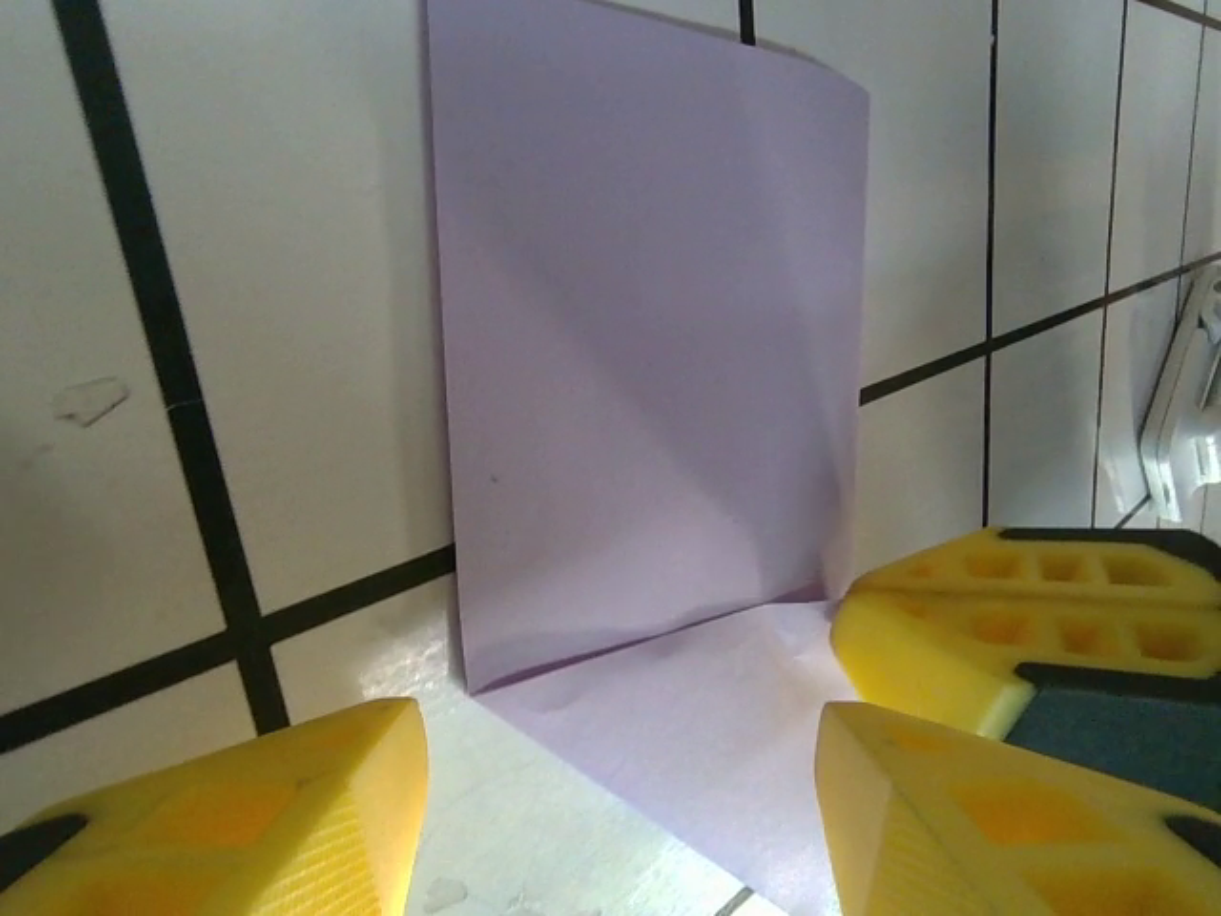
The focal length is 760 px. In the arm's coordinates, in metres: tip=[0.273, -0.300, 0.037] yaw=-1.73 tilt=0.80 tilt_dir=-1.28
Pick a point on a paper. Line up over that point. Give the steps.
Paper: at (651, 182)
Where the gripper would land: (499, 673)
Gap right in the picture: about 0.030 m
Gap up in the picture: about 0.074 m
Picture right, in the arm's axes = (cos(yaw), sin(yaw)) = (cos(-1.73), sin(-1.73)) = (-0.159, -0.987)
Picture up, in the arm's axes = (-sin(yaw), cos(yaw)) = (0.987, -0.159)
Move = gap right * picture right + gap up * picture up = 0.030 * (-0.159, -0.987) + 0.074 * (0.987, -0.159) = (0.068, -0.041) m
Goal = tip + move = (0.273, -0.300) + (0.068, -0.041) = (0.341, -0.341) m
Length of the move = sqrt(0.068^2 + (-0.041)^2) = 0.079 m
Lined up already (within 0.02 m)? 0.079 >= 0.02, so no
